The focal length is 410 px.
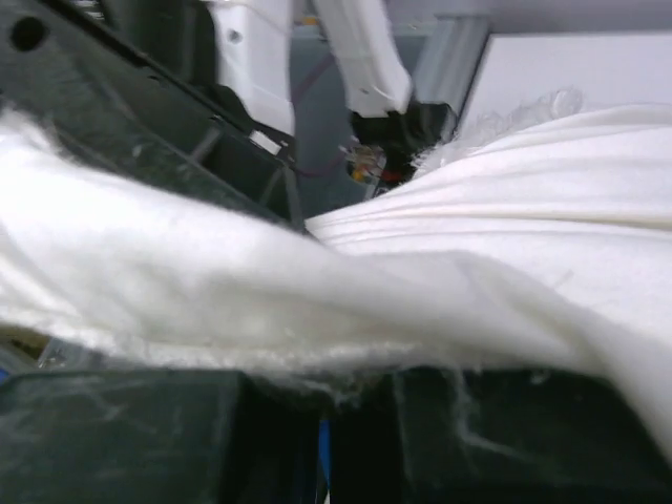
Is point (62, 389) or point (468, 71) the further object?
point (468, 71)

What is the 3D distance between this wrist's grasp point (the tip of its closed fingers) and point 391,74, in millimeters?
357

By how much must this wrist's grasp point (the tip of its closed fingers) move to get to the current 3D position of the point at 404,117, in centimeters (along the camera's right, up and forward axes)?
(8.5, 17.0, 32.4)

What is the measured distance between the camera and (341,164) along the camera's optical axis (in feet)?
2.205

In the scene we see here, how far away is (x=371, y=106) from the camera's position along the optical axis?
465mm

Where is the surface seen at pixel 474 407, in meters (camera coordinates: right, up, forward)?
(0.011, -0.012, 0.032)

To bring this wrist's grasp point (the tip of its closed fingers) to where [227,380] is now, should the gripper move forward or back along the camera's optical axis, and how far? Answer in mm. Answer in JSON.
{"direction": "back", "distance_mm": 116}

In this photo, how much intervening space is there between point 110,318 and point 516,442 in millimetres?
57

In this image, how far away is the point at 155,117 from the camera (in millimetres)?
114

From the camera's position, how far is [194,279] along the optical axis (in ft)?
0.186

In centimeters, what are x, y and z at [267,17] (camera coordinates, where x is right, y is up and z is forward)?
(-4.2, 14.6, 25.7)

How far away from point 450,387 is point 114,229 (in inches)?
2.02

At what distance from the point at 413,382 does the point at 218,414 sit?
0.016 meters

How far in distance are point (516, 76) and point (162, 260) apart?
2.296 feet

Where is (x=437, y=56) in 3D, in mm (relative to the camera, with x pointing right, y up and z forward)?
(176, 327, 695)

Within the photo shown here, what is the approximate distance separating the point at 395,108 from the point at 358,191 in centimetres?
19.4

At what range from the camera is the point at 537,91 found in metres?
0.603

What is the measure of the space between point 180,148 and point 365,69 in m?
0.349

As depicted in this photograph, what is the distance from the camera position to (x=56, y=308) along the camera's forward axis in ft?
0.216

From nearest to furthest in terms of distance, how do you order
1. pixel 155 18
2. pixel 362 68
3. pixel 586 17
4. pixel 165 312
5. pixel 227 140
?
1. pixel 165 312
2. pixel 227 140
3. pixel 155 18
4. pixel 362 68
5. pixel 586 17

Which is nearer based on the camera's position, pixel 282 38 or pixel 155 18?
pixel 155 18

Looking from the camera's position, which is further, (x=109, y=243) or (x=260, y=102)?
(x=260, y=102)

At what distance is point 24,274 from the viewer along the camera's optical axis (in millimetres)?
67

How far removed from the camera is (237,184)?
0.126m

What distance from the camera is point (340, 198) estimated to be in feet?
2.109

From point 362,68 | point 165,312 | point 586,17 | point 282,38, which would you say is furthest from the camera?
point 586,17

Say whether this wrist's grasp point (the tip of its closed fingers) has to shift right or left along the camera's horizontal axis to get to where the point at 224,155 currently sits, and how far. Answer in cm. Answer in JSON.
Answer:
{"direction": "left", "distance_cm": 3.1}
